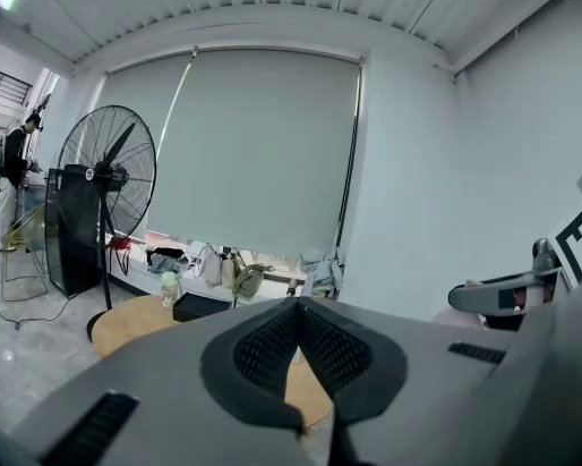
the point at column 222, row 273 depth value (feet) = 3.9
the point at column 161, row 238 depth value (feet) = 4.6
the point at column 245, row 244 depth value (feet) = 4.6
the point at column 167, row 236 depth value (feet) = 4.6
